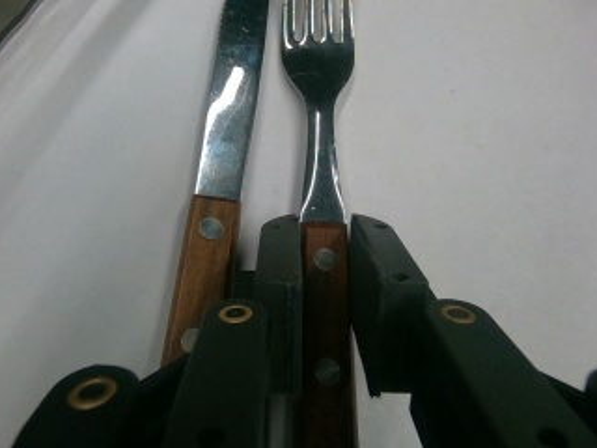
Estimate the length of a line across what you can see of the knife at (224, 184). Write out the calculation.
True size: about 1.2 cm
Edges: (196, 179), (240, 187)
Apparent size = sqrt((240 - 196)^2 + (187 - 179)^2) = 45 px
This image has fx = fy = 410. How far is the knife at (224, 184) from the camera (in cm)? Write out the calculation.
Depth = focal length * true size / apparent size = 410 * 1.2 / 45 = 10.9 cm
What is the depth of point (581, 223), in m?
0.13
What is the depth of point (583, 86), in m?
0.14
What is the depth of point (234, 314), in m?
0.07
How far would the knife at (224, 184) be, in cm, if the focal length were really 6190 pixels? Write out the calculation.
Depth = focal length * true size / apparent size = 6190 * 1.2 / 45 = 165.1 cm
